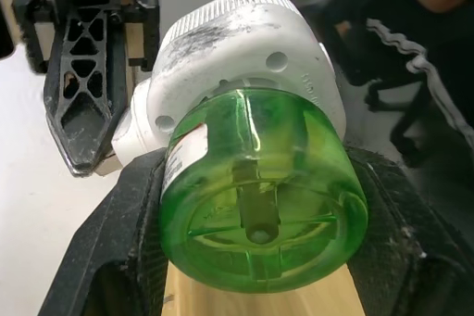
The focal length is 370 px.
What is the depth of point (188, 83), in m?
0.090
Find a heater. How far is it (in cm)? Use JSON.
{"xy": [239, 48], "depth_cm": 8.6}
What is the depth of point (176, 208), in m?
0.067
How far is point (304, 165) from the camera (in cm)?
6.4
